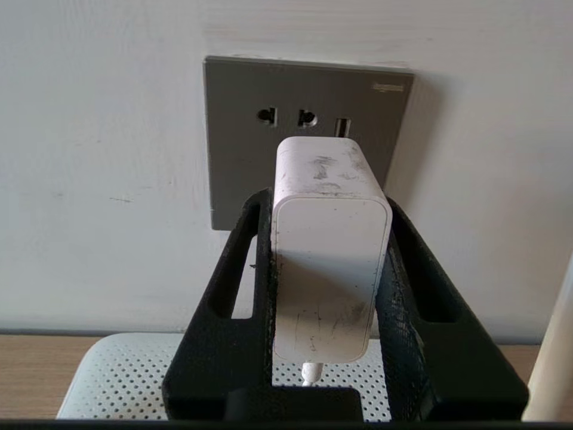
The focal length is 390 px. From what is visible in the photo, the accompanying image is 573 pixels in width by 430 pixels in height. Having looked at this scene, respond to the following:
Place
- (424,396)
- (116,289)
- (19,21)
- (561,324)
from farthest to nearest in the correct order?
(116,289) > (19,21) > (561,324) > (424,396)

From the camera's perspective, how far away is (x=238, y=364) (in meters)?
0.069

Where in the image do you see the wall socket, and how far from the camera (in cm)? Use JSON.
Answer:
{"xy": [239, 131], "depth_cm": 17.4}

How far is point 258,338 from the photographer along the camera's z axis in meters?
0.074

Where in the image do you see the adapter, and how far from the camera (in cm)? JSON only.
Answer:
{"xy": [330, 251], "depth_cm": 9.6}

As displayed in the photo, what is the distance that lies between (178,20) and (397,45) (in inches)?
3.64

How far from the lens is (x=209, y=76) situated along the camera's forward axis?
160 millimetres

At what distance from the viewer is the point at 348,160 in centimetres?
10.9

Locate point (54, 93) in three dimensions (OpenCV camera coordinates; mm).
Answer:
(-105, -55, 173)

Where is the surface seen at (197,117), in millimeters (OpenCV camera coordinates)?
(-41, -45, 181)

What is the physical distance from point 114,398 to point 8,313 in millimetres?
100

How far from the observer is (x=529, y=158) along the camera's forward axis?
203 millimetres

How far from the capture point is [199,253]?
229 mm

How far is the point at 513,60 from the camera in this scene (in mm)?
173

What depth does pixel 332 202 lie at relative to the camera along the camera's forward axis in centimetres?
9.0

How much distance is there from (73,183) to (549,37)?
0.235 metres

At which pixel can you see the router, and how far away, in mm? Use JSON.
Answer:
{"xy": [125, 377], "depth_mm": 219}

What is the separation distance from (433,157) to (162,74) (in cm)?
13.6

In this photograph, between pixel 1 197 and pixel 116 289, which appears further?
pixel 116 289

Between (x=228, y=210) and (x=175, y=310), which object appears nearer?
(x=228, y=210)
